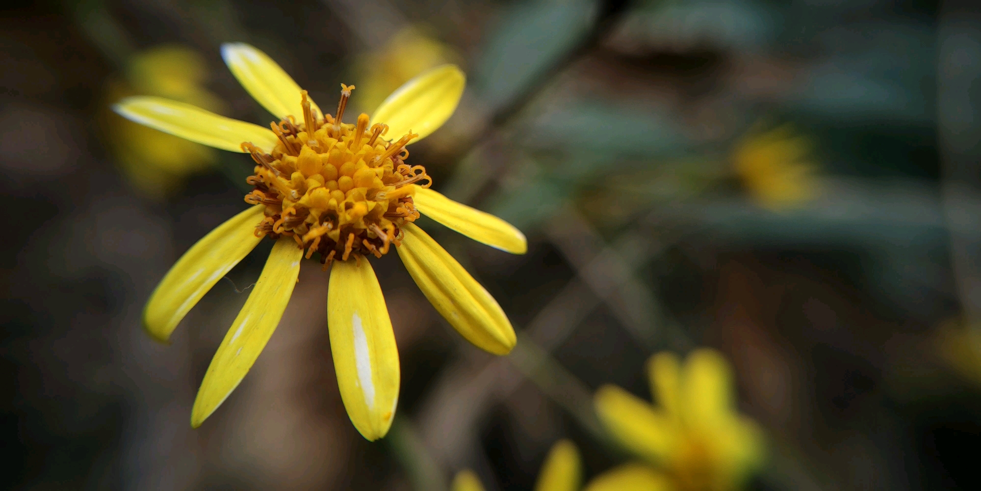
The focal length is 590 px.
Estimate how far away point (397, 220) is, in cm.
3.9
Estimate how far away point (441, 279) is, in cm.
3.7
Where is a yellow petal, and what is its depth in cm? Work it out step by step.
Position in the image: (249, 329)
Opposite edges: (196, 425), (294, 242)
Span in the image = sqrt((294 - 196)^2 + (425 - 242)^2) = 208 px
Real span: about 1.2 cm
Distance from the camera = focal length * real span / span in the image = 590 * 1.2 / 208 = 3.4 cm
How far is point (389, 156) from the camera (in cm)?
4.0
